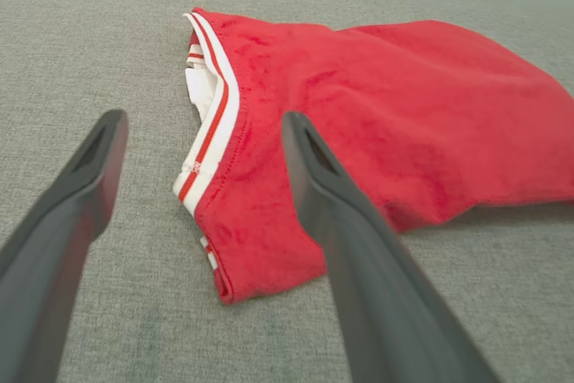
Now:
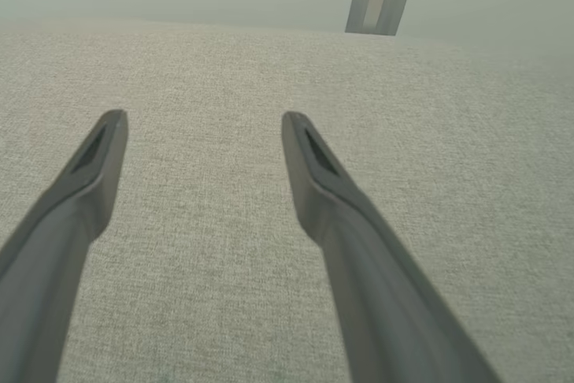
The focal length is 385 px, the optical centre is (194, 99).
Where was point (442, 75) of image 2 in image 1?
[387, 13]
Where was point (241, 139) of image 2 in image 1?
[181, 74]
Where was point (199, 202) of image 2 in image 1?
[134, 134]
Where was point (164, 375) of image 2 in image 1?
[90, 303]
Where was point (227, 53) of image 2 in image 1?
out of view
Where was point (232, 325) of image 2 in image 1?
[163, 251]
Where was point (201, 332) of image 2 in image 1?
[129, 259]
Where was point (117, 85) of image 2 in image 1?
[52, 23]
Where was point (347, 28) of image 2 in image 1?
out of view
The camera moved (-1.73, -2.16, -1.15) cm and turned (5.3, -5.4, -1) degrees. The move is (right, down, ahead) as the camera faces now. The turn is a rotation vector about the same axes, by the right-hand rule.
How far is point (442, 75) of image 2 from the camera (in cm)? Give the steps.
In image 1: (387, 13)
Lens distortion: small
Corrected for the turn = (387, 13) rotated by (-5.3, 5.4, 1) degrees = (432, 50)
Disparity in y = 50 - 75 = -25 px
Pixels from centre = 50 - 99 = -49 px
Depth = (focal length × move down - pixels from centre × move ahead) / disparity = (385 × (-2.16) - (-49) × (-1.15)) / (-25) = (-831.6 - 56.35) / (-25) = -887.95 / (-25) = 35.5 cm
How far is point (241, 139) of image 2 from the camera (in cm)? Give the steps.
In image 1: (181, 74)
Lens distortion: small
Corrected for the turn = (181, 74) rotated by (-5.3, 5.4, 1) degrees = (217, 110)
Disparity in y = 110 - 139 = -29 px
Pixels from centre = 110 - 99 = 11 px
Depth = (focal length × move down - pixels from centre × move ahead) / disparity = (385 × (-2.16) - 11 × (-1.15)) / (-29) = (-831.6 - (-12.65)) / (-29) = -818.95 / (-29) = 28.2 cm
